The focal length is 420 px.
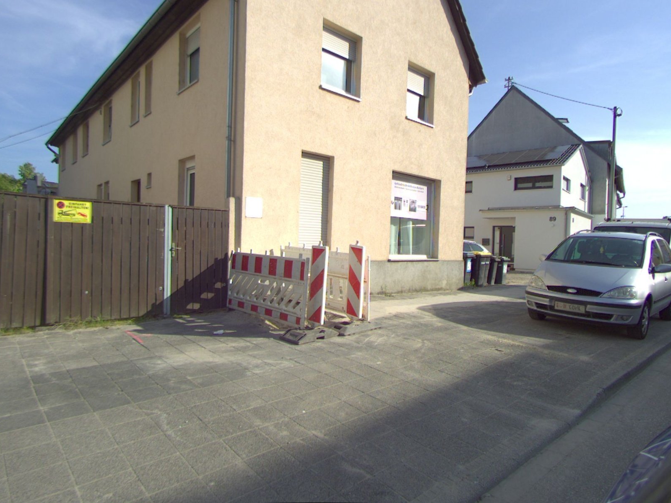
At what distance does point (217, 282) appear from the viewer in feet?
23.4

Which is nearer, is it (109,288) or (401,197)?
(109,288)

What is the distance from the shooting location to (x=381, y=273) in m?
9.88

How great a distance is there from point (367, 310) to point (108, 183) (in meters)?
11.2

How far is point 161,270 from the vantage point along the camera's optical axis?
21.2 feet

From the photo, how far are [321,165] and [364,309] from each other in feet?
10.0

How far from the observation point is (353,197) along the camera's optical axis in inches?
362

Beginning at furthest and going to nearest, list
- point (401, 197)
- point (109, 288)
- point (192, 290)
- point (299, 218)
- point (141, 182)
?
1. point (141, 182)
2. point (401, 197)
3. point (299, 218)
4. point (192, 290)
5. point (109, 288)

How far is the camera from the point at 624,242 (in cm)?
921

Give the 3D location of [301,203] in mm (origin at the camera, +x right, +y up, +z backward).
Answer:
(-693, 939, -8410)

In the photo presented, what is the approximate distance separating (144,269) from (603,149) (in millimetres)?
32575

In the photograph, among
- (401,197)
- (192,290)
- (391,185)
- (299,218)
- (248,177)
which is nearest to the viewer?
(192,290)

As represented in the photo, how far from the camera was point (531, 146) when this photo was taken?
100 ft

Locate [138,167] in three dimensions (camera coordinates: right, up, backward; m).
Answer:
(-5.71, 2.35, -11.80)

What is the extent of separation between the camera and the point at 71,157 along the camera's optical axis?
1935 cm

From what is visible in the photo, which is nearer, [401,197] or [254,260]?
[254,260]

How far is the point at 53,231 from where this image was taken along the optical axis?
5.48 m

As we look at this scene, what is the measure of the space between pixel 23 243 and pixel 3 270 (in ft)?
1.30

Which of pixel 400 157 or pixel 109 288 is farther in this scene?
pixel 400 157

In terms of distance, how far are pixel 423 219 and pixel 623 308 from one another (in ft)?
19.4

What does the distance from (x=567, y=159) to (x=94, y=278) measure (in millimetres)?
22417

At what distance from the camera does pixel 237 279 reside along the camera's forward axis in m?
7.27

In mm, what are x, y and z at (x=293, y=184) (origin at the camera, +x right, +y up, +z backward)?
(-829, 1256, -8111)
